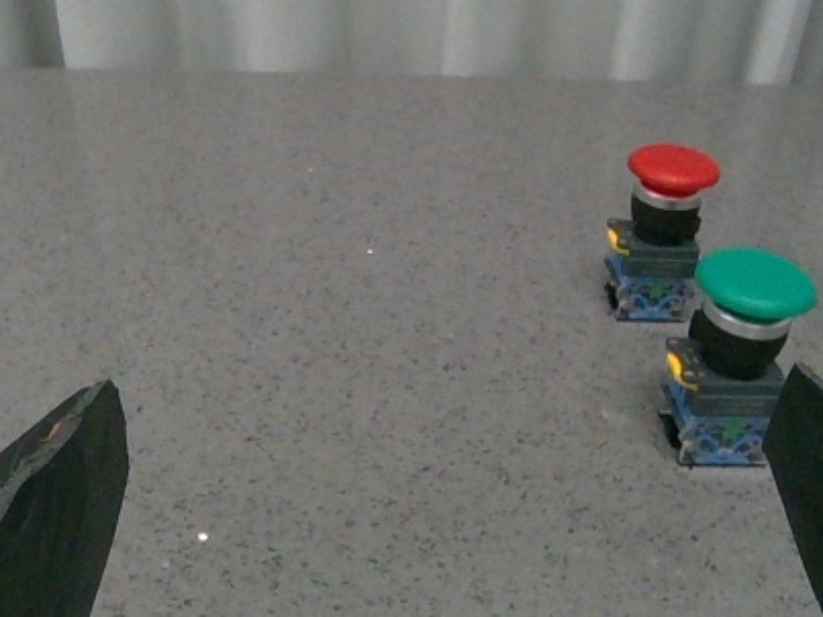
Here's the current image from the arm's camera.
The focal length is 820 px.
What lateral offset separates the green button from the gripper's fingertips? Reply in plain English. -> 12 cm right, approximately.
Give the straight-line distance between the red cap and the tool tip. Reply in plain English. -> Close to 28 cm.
